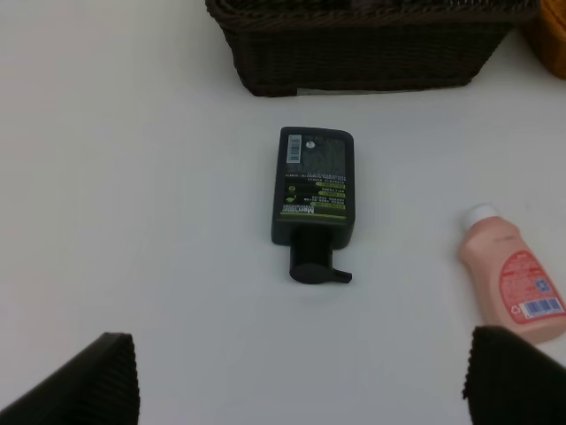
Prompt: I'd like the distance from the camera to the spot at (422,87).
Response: Close to 539 mm.

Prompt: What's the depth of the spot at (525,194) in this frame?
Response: Its depth is about 477 mm.

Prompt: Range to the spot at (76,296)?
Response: The camera is 395 mm from the spot at (76,296).

